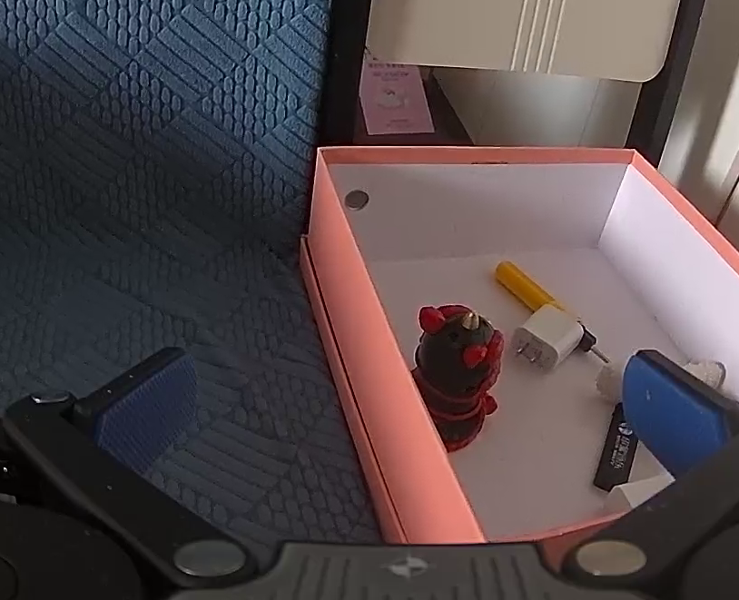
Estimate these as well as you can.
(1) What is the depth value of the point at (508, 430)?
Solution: around 48 cm
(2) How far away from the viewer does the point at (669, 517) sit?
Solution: around 7 cm
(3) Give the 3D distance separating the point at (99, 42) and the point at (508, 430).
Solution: around 41 cm
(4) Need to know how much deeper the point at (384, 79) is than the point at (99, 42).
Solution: around 91 cm
